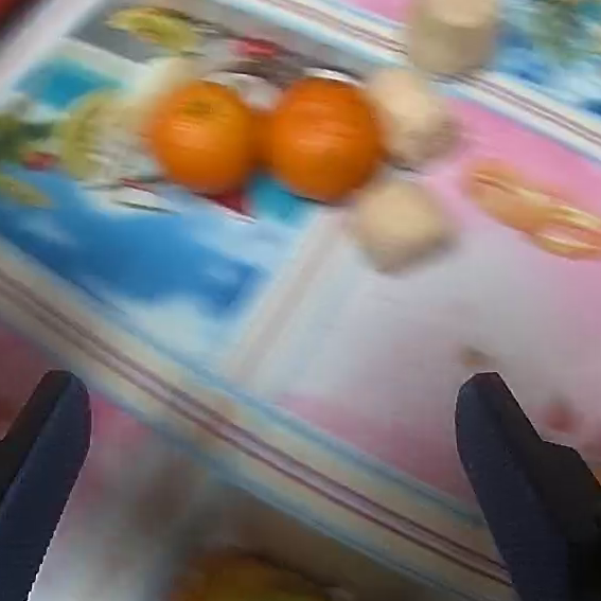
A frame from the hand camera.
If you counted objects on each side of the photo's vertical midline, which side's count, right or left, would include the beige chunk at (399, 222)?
right

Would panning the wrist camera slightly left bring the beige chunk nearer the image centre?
no

